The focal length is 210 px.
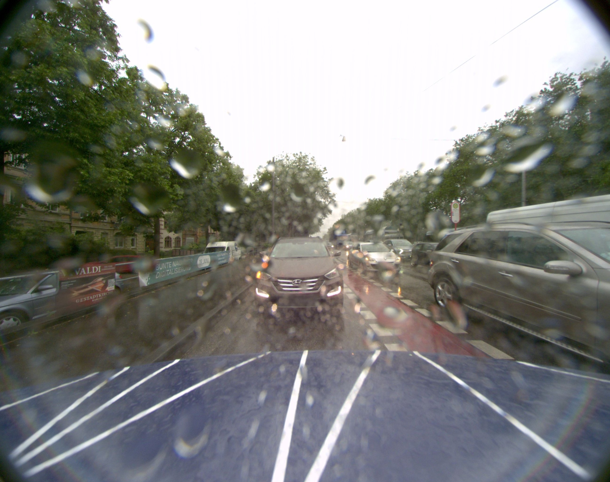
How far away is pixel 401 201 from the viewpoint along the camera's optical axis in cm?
5465

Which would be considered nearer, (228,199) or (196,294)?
(196,294)

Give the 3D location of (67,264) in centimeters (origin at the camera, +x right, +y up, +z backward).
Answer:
(-1949, -175, -1750)

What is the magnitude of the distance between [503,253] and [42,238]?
24879 millimetres

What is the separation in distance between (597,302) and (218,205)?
104 ft

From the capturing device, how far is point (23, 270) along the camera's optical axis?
1467 centimetres

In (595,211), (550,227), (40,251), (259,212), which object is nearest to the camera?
(595,211)

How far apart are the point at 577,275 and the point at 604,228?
3732mm

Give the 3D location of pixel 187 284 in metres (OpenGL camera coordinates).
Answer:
(-4.37, -1.52, -7.90)

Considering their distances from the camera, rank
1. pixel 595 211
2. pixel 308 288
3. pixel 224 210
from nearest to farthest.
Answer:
pixel 308 288
pixel 595 211
pixel 224 210

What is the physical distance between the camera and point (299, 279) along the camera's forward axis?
4005 millimetres

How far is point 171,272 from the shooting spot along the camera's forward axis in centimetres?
739

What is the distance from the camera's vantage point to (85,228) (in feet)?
84.4

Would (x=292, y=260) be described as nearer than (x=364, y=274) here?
Yes

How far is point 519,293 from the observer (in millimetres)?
2807

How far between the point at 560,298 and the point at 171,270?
9.05 m

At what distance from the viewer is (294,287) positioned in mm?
3943

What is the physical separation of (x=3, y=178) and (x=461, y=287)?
17.3m

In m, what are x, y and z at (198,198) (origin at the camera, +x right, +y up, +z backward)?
(-10.17, 4.20, -20.19)

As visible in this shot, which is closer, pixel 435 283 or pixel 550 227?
pixel 435 283

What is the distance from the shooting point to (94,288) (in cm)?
462

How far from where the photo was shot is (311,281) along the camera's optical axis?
402cm

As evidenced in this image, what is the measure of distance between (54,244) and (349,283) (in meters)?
22.9
